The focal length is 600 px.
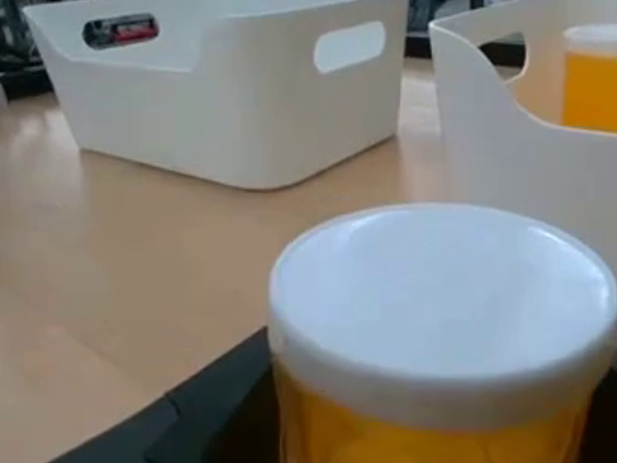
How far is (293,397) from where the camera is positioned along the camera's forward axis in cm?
7.5

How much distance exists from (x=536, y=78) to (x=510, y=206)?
0.098 metres

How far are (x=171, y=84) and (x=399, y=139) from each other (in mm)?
134

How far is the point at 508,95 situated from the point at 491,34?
6.5 centimetres

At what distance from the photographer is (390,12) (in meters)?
0.316

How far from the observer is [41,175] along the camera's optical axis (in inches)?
13.88

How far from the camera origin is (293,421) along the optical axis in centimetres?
7.9

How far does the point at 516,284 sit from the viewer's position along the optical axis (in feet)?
0.245

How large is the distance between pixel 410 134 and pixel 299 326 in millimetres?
310

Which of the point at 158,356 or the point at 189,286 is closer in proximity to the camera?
the point at 158,356

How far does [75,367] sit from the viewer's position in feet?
0.599

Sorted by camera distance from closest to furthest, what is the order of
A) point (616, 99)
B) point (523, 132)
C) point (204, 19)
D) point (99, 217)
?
1. point (523, 132)
2. point (616, 99)
3. point (99, 217)
4. point (204, 19)

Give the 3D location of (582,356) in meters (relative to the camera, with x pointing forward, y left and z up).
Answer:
(0.064, -0.031, -0.014)

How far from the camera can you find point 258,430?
0.078 meters

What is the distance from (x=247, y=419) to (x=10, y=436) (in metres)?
0.111

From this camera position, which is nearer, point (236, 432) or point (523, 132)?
point (236, 432)

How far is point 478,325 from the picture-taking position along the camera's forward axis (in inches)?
2.70

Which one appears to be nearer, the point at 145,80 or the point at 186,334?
the point at 186,334

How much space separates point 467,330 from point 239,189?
245mm

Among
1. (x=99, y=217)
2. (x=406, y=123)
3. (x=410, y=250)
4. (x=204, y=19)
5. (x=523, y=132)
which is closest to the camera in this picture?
(x=410, y=250)

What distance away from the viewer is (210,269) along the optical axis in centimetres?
23.1

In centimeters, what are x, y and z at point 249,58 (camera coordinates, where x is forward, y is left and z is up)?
(26.3, 2.4, 7.4)

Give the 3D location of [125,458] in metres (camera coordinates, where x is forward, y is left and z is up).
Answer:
(0.062, 0.018, -0.023)
